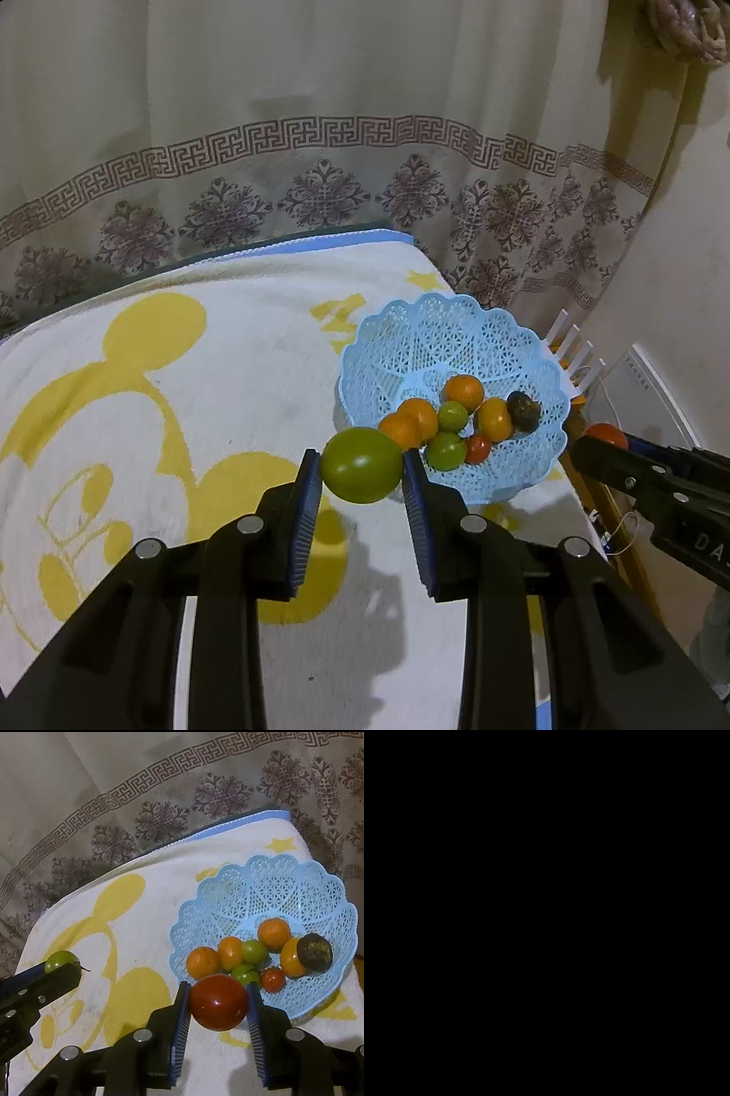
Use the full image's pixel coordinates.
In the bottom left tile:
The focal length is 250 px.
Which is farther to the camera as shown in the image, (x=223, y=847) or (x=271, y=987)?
(x=223, y=847)

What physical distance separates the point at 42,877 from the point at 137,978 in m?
0.554

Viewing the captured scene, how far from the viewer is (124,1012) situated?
34.3 centimetres

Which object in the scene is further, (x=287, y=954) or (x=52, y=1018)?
(x=52, y=1018)

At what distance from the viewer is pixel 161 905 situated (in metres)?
0.434

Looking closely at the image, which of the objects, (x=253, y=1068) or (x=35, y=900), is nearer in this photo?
(x=253, y=1068)

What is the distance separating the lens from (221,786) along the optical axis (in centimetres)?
48.2

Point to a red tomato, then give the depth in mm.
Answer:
(218, 1001), 102 mm

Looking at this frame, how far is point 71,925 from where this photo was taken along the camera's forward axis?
1.847 feet

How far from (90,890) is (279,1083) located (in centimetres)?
65.2

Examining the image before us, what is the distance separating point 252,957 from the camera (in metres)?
0.253

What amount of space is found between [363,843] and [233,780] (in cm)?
34.1

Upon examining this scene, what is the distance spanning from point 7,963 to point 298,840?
1.254 meters

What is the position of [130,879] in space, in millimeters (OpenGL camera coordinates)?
(-120, 80, -558)

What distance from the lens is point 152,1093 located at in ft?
0.800

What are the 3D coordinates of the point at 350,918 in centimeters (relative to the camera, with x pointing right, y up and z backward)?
(16.8, -0.2, -20.4)

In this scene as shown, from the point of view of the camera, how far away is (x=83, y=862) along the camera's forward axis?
0.658m

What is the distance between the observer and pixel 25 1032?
0.308 ft
